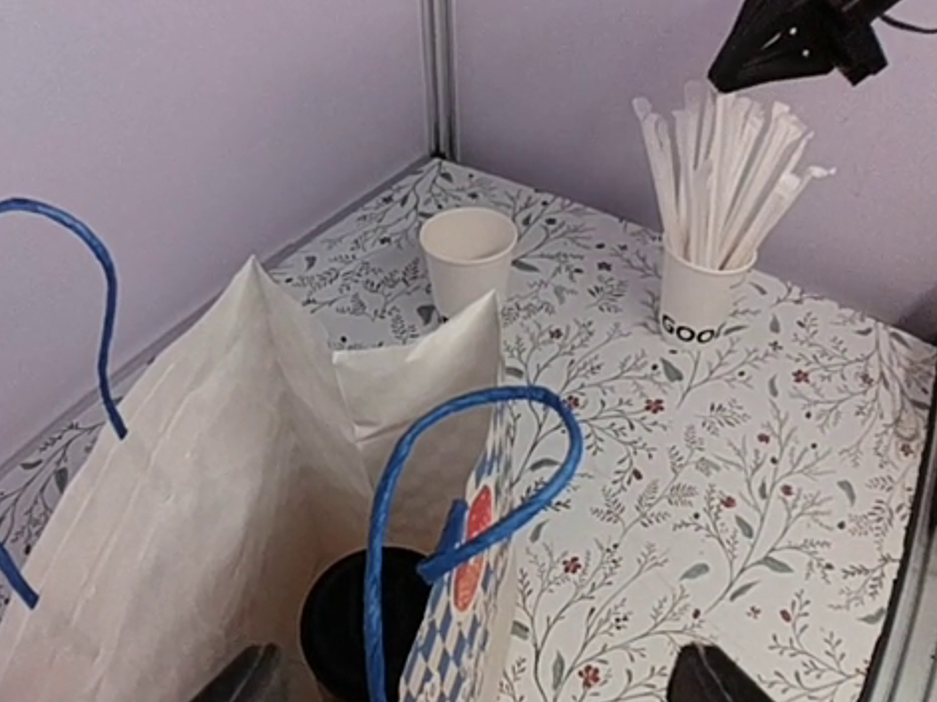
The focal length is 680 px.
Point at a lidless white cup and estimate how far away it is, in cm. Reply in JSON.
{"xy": [695, 303], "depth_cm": 60.2}
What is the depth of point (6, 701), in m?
0.158
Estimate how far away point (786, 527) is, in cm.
49.6
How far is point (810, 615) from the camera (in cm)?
43.8
